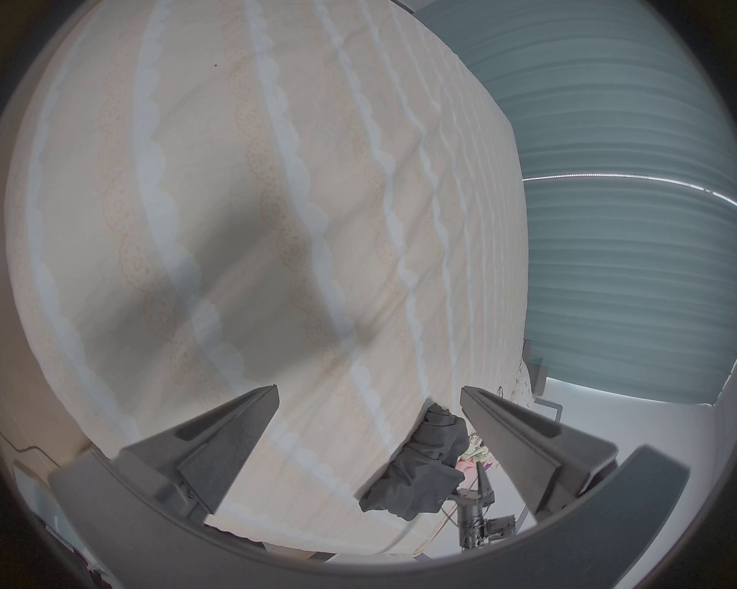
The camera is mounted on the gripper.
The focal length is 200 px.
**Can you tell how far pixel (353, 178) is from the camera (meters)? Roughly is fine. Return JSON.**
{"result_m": 0.13}

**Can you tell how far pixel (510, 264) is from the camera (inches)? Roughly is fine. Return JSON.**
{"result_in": 21}

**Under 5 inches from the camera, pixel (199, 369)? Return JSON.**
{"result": true}

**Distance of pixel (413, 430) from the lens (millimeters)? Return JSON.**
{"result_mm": 238}

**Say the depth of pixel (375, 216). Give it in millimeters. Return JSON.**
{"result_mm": 150}

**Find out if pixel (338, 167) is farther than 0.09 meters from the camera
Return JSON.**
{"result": true}

